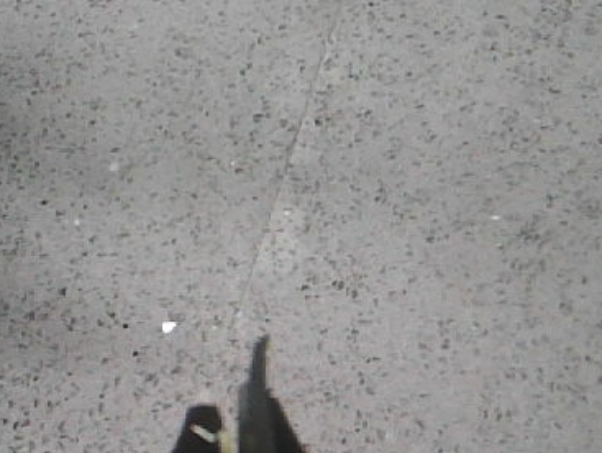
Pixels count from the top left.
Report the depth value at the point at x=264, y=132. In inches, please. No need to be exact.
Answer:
around 12 in
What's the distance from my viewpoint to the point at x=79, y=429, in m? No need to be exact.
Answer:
around 0.24 m
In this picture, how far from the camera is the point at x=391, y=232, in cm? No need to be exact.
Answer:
around 27 cm
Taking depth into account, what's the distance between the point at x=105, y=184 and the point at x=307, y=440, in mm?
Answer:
around 117 mm
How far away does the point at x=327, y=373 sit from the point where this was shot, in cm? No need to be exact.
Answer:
around 25 cm
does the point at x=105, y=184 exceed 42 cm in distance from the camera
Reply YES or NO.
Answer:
NO
